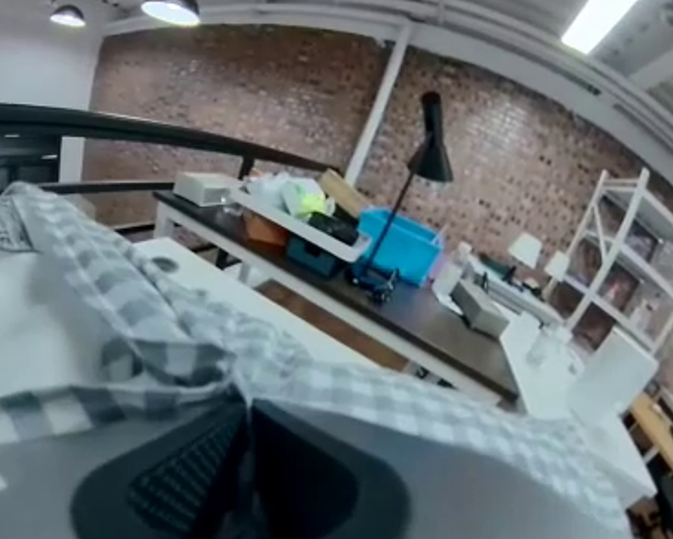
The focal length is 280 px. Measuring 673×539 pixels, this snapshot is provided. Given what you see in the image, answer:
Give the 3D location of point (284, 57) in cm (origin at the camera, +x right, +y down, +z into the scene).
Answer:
(-44.8, -244.1, 269.4)

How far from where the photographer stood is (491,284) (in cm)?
186.6

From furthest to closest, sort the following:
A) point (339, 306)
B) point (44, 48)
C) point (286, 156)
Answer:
point (44, 48), point (286, 156), point (339, 306)

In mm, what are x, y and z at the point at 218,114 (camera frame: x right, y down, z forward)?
(-1427, -2066, 3081)

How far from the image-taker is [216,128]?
313.4 cm

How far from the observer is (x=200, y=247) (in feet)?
4.301

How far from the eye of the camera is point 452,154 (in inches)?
99.14

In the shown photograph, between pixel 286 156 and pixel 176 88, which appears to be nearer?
pixel 286 156

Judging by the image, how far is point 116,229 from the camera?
2.535ft

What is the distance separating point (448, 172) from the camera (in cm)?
75.7

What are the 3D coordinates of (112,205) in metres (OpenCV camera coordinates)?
(-4.244, -1.295, 4.089)

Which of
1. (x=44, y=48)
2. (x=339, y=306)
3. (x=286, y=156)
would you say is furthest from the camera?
(x=44, y=48)

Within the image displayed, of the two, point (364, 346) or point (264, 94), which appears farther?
point (264, 94)

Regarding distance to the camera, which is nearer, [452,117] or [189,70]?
[452,117]

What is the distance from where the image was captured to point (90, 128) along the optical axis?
0.516 m

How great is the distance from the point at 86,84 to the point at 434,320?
23.129 feet

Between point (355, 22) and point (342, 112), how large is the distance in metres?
0.987

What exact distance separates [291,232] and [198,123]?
3.575 meters

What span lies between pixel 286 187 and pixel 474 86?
2.605 meters

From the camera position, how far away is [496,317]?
32.33 inches

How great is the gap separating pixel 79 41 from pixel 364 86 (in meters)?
5.591

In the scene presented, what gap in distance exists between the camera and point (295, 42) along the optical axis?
8.575ft

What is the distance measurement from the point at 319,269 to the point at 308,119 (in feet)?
8.739
